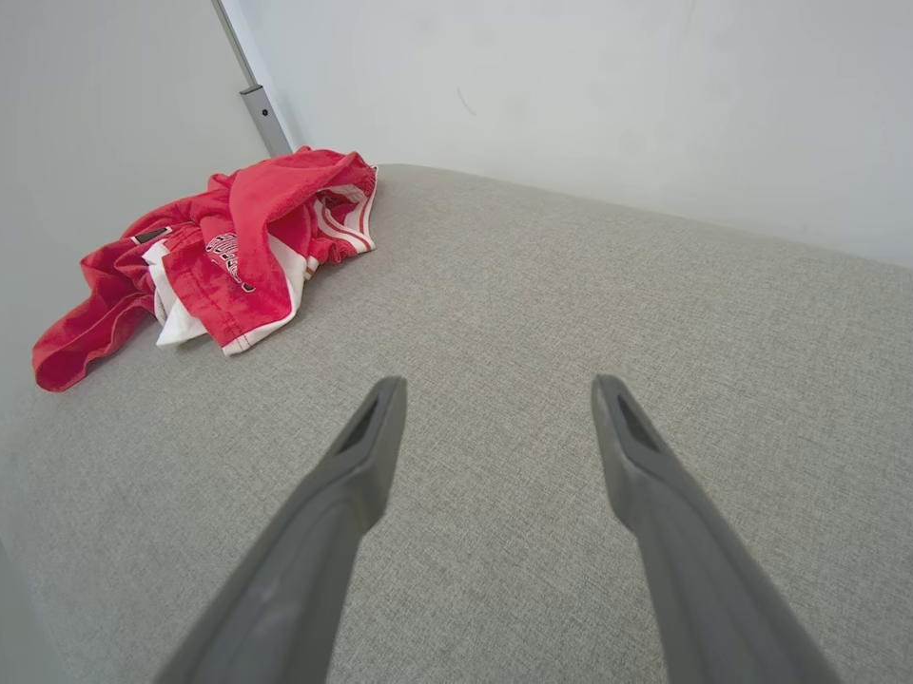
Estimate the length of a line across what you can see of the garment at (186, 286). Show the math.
True size ≈ 30.8 cm
Edges: (34, 374), (375, 179)
Size in pixels = sqrt((375 - 34)^2 + (374 - 179)^2) = 393 px
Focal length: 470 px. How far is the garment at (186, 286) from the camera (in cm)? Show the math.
Distance from the camera = focal length * true size / size in pixels = 470 * 30.8 / 393 = 36.8 cm
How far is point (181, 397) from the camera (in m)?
0.299
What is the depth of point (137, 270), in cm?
35.8
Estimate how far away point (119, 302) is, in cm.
35.8
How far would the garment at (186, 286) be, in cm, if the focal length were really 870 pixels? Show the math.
Distance from the camera = focal length * true size / size in pixels = 870 * 30.8 / 393 = 68.2 cm
